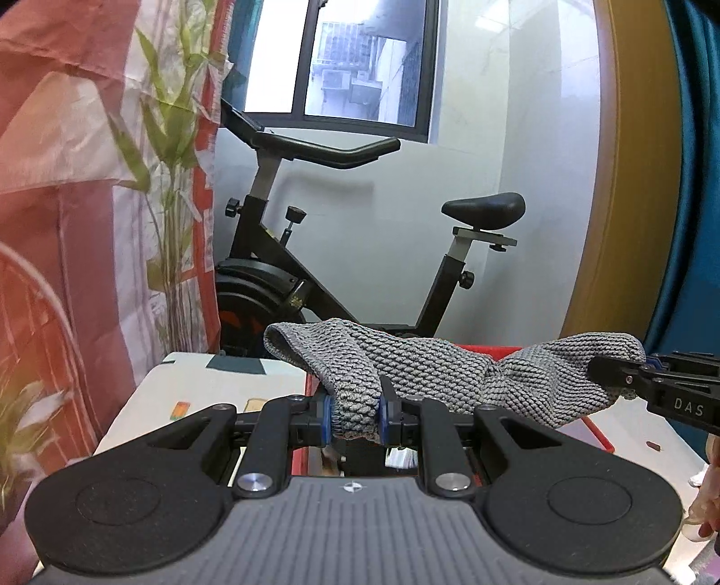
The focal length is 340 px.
Please tell me the depth of the white patterned table at <197, 396> as seen from the camera. Use cm. 46.1 cm
Which is nearer in depth, the black exercise bike at <311, 282> or point <368, 134>? the black exercise bike at <311, 282>
Is distance camera to the grey knitted cloth at <431, 373> smaller than 20 cm? yes
What's the camera's distance to point <240, 313> (cm)? 94.0 cm
